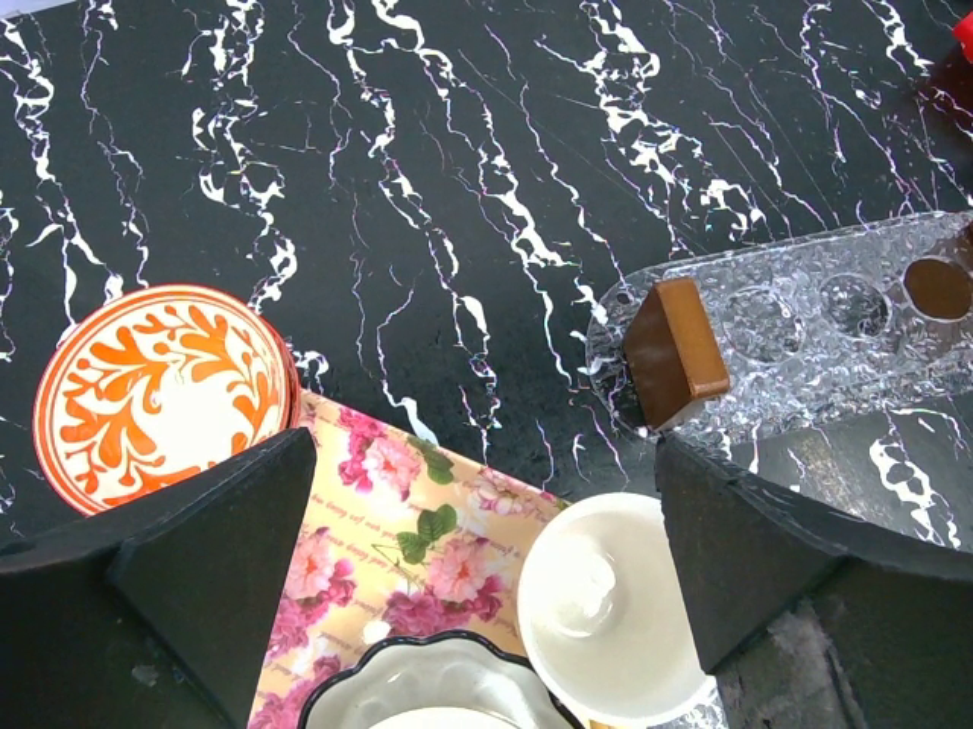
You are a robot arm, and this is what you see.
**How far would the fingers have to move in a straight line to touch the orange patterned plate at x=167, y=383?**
About 0.236 metres.

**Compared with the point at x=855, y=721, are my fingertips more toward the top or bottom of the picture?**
Top.

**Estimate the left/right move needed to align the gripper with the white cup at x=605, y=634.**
0.054 metres to the right.

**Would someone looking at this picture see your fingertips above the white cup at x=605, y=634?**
Yes.

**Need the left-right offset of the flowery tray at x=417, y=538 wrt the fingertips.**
0.037 metres to the left.

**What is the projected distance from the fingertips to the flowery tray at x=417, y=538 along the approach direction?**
About 0.056 metres.

